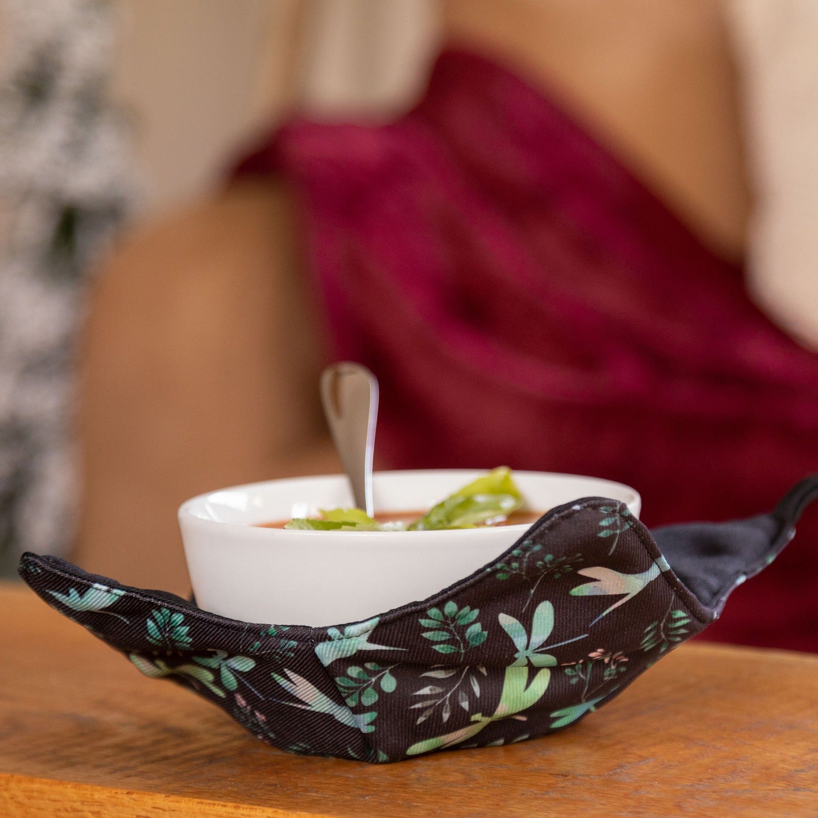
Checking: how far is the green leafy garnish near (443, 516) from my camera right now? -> Somewhere near 0.474 m.
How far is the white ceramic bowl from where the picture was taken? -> 0.421 m.
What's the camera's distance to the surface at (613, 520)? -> 0.401 m from the camera.
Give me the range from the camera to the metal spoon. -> Roughly 0.536 m from the viewpoint.
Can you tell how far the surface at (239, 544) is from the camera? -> It's 0.432 m away.
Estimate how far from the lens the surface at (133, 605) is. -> Somewhere near 0.430 m.
